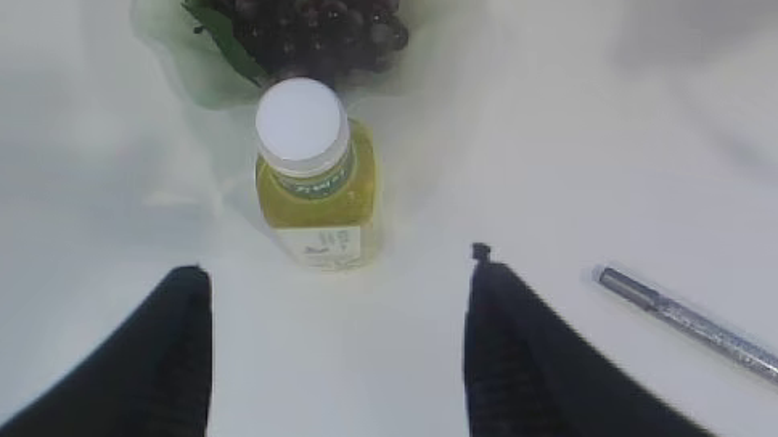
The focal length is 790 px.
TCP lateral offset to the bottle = 0.007 m left
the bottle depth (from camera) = 0.333 m
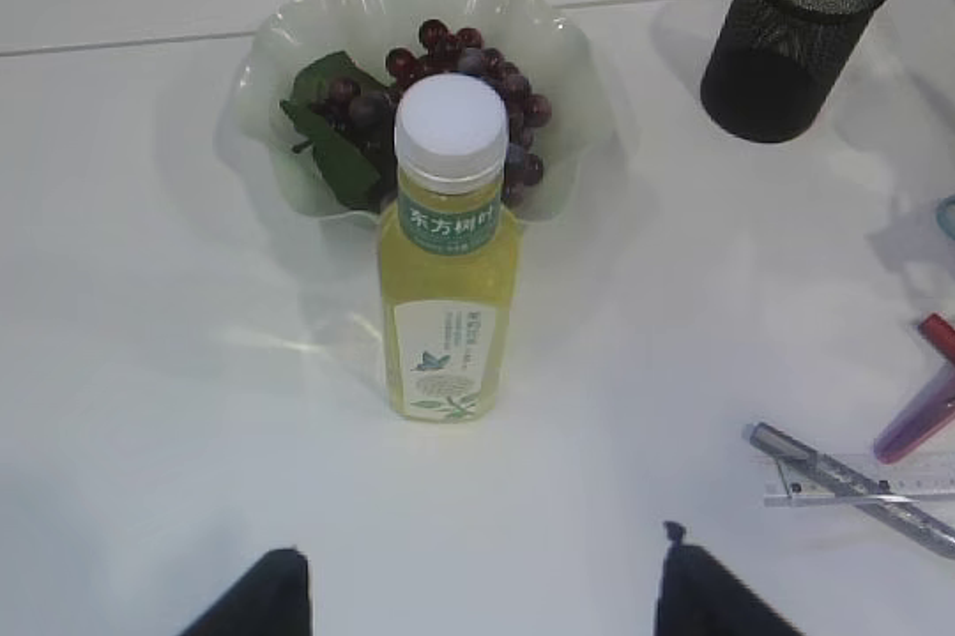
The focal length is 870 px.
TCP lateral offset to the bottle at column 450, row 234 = 0.011 m left
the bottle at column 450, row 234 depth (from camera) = 0.334 m
